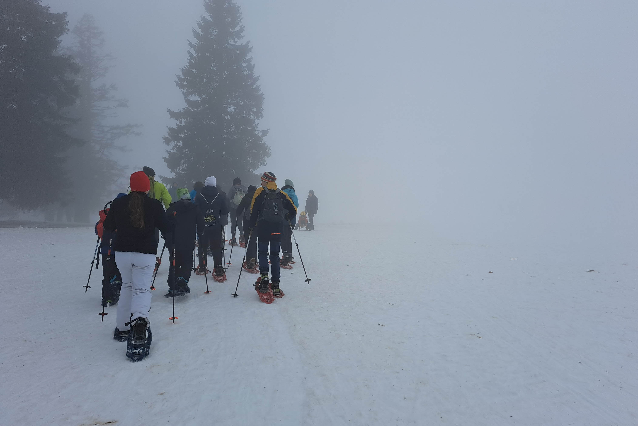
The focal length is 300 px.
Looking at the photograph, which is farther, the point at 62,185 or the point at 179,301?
the point at 62,185

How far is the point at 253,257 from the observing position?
851cm

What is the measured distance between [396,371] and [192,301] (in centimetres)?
430

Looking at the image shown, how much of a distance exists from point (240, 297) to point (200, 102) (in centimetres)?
1849

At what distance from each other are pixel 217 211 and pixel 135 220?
3476 millimetres

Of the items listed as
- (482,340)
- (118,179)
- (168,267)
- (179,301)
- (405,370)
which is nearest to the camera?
(405,370)

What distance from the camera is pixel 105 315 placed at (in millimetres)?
5367

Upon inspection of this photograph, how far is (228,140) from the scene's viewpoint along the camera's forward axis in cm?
2047

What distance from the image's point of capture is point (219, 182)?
20500 millimetres

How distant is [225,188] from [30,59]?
12.1m

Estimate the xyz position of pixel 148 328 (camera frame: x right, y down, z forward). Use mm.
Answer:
(-2370, 1606, 4207)

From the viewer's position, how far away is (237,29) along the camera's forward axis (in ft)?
78.6

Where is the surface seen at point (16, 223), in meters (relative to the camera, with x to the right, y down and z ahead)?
(-16.89, 0.58, 16.86)

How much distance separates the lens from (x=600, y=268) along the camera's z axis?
9.26 metres

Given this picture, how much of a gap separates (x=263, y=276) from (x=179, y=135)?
18.2m

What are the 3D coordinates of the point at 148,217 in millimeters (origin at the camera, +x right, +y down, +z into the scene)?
(-2422, 62, 4293)

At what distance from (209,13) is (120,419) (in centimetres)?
2641

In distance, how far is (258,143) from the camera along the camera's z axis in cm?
2234

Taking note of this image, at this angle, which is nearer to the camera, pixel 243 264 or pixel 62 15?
pixel 243 264

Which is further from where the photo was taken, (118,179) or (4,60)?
(118,179)

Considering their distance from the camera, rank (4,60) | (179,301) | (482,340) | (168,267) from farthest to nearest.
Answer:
(4,60) → (168,267) → (179,301) → (482,340)

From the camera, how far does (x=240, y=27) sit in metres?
23.7

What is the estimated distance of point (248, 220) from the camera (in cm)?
948
